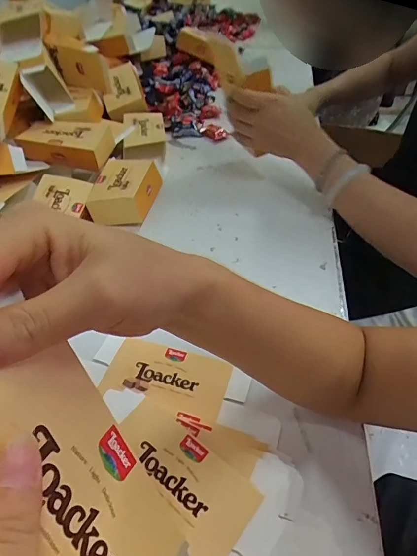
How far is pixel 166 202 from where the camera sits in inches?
22.66

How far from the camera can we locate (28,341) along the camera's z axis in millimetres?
124

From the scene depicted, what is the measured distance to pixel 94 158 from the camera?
55.3 cm

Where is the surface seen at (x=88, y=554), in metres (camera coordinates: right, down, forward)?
(-0.044, 0.101, 0.138)

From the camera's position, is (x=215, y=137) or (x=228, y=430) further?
(x=215, y=137)

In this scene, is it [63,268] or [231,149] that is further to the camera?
[231,149]

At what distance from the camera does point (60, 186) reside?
0.527 meters

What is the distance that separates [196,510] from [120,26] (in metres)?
0.900

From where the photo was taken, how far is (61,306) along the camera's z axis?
12.9 cm

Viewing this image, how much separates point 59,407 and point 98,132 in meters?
0.510

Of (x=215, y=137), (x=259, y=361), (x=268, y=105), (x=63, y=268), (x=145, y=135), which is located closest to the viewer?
(x=63, y=268)

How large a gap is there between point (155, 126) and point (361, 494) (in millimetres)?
616

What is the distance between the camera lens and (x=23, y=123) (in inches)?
23.44

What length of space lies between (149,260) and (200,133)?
0.626m

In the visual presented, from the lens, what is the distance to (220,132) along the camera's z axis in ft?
2.316

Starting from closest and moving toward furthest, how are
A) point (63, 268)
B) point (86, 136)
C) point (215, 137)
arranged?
point (63, 268) < point (86, 136) < point (215, 137)

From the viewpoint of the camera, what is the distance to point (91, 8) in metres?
0.887

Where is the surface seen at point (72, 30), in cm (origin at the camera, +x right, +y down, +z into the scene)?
(-28.7, -52.3, 79.5)

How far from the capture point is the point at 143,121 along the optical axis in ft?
2.225

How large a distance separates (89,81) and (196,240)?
0.419m

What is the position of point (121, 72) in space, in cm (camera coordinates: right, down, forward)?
(-17.5, -41.1, 75.4)

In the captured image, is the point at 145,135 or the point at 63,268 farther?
the point at 145,135

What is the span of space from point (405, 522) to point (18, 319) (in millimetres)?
476
